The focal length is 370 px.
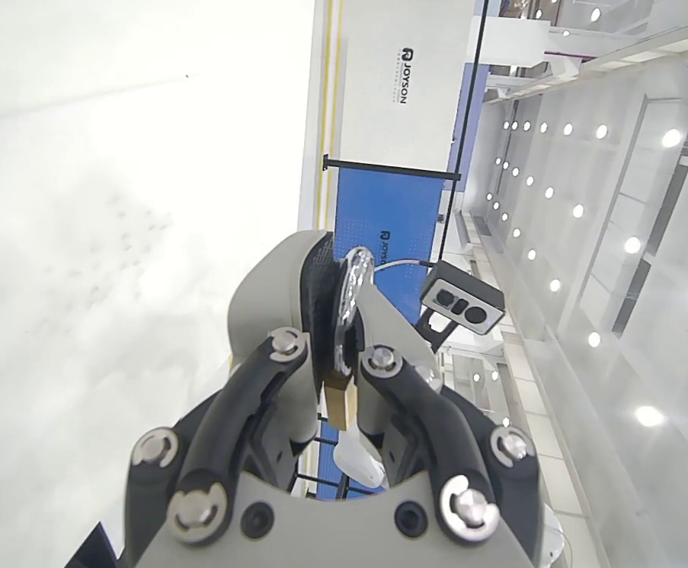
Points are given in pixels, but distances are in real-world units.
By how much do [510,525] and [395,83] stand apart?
10.033 ft

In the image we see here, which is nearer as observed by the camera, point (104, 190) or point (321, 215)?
point (104, 190)

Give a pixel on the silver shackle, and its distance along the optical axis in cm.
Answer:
(356,280), 12.0 cm

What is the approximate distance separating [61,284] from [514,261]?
832.0 centimetres

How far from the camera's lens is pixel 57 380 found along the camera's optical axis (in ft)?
0.817

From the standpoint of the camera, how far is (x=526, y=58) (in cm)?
530.1

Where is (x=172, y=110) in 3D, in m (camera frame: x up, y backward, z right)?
(0.148, -0.300, -0.146)

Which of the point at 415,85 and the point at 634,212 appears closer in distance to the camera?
the point at 415,85

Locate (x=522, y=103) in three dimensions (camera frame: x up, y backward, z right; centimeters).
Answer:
(392.4, -763.1, 388.4)

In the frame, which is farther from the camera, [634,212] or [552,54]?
[552,54]

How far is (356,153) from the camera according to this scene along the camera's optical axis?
9.869 ft

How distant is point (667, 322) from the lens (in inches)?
168.59

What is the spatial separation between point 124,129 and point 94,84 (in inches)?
1.46

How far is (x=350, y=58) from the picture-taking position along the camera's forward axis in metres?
2.682

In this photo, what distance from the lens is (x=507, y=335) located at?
267.80 inches

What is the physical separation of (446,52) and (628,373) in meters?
4.731

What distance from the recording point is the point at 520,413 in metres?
5.906

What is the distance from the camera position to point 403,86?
2667 mm
